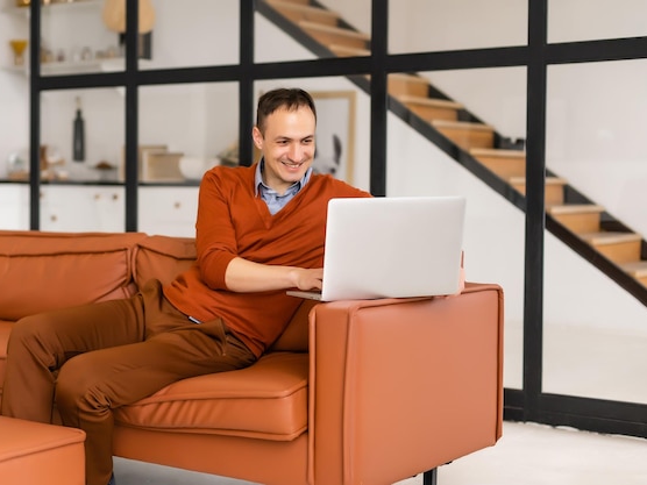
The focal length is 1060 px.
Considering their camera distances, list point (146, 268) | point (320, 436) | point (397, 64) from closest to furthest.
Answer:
point (320, 436) < point (146, 268) < point (397, 64)

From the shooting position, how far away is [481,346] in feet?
9.69

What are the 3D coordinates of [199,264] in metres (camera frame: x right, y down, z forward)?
(-0.35, 0.06, 3.02)

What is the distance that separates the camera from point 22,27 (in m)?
6.77

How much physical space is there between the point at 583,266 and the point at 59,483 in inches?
94.1

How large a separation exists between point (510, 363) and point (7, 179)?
3564mm

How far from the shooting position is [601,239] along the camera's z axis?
4018 millimetres

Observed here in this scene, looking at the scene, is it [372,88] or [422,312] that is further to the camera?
[372,88]

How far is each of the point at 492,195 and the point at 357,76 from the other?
81 cm

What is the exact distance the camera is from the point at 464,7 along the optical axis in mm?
4270

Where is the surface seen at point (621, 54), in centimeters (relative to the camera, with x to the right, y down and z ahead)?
(111, -70, 392)

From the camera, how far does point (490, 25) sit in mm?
4203

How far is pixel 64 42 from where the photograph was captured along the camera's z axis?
18.0 feet

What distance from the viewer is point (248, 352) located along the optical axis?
9.80 ft

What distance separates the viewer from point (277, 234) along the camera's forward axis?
302cm

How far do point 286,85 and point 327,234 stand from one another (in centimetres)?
236

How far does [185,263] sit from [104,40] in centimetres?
220

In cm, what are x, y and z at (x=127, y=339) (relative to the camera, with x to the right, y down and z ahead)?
(-57, 28, 307)

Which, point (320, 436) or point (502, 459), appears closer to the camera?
point (320, 436)

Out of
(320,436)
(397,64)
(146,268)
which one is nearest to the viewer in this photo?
(320,436)

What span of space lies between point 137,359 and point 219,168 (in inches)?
28.4

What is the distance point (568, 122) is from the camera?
407cm

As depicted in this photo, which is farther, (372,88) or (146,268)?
(372,88)
